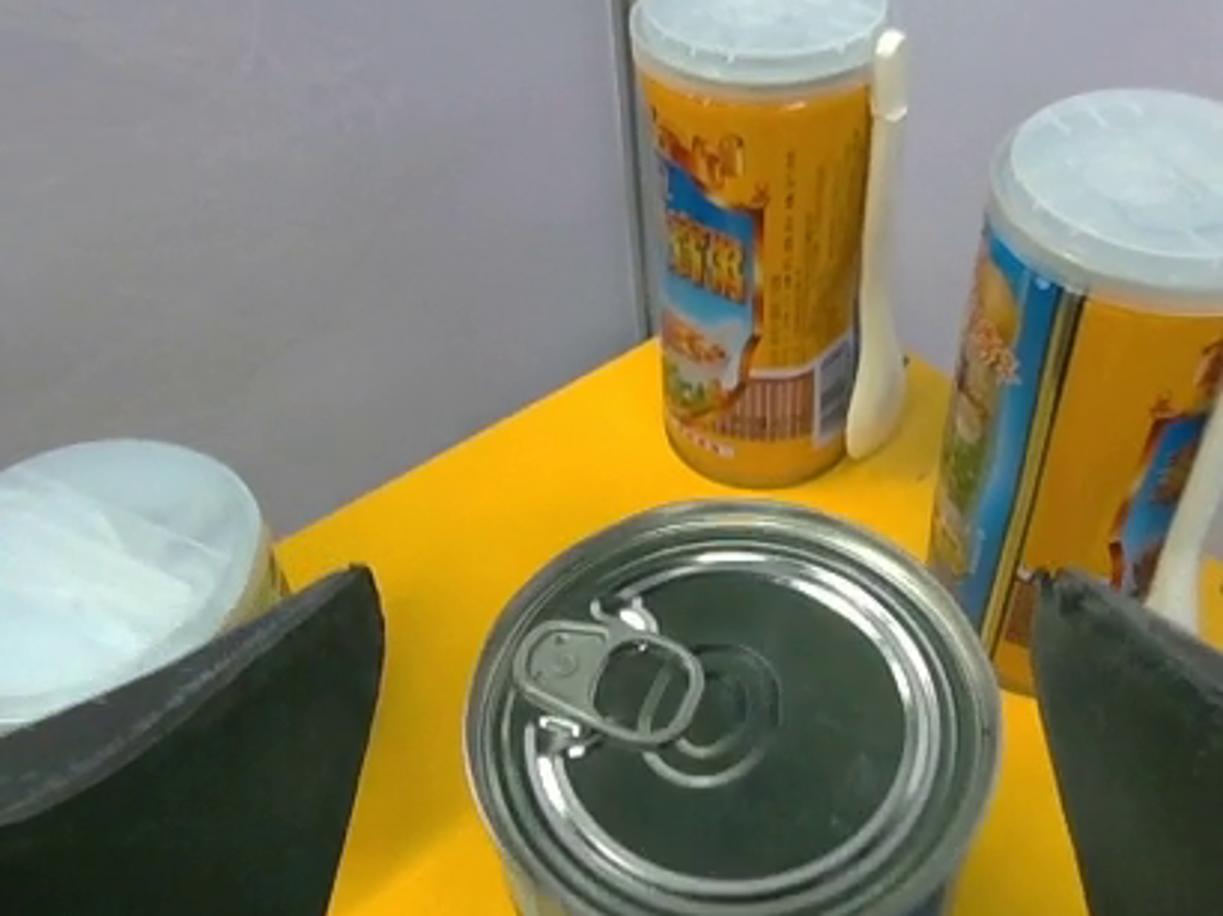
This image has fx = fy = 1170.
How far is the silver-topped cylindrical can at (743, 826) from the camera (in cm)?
17.8
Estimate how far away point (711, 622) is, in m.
0.20
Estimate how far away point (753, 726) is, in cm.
18.7
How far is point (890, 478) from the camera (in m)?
0.37
